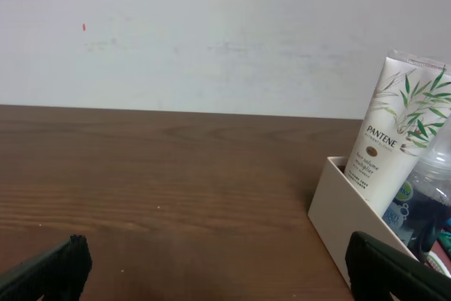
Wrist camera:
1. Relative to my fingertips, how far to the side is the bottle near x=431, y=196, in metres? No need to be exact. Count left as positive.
-0.21
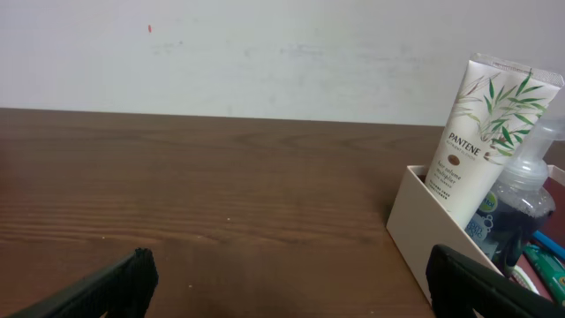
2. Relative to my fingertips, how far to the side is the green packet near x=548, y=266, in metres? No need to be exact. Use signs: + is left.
-0.28
